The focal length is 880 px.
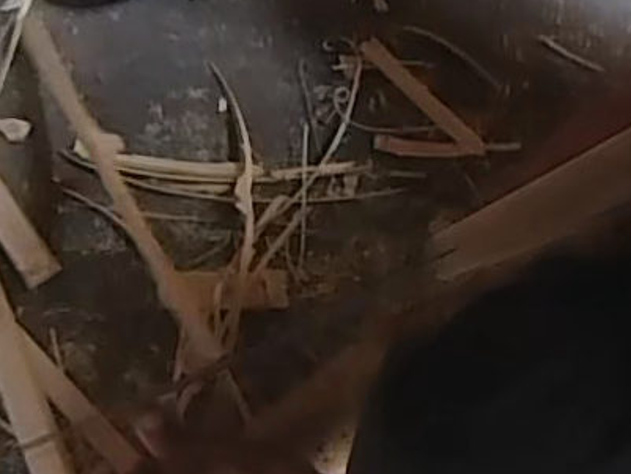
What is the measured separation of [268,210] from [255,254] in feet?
0.099

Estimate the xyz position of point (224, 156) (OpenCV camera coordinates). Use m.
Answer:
(-0.060, -0.053, 0.593)

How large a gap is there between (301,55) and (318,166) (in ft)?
0.275

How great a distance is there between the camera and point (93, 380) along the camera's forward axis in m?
0.567

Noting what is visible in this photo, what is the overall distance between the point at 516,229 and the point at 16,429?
14.50 inches

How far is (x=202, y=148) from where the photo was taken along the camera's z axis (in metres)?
0.596

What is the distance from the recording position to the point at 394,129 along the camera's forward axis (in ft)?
1.929

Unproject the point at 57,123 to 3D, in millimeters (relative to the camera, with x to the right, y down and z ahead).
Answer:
(-171, -76, 602)

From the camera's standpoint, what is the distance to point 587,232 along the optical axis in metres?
0.324

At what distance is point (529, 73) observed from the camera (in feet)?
1.940

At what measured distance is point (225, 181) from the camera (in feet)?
1.919

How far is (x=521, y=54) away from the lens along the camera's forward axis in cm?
59.6

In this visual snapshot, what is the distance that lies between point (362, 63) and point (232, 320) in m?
0.193

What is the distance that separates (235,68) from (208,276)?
146 mm

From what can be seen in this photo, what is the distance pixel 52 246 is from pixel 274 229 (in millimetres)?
144

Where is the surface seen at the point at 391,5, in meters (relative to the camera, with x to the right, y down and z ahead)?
(0.053, -0.161, 0.612)

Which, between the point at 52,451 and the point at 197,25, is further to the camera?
the point at 197,25

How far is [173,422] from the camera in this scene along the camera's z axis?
1.508 feet

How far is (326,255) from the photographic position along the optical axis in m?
0.572

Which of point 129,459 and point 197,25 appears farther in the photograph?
point 197,25
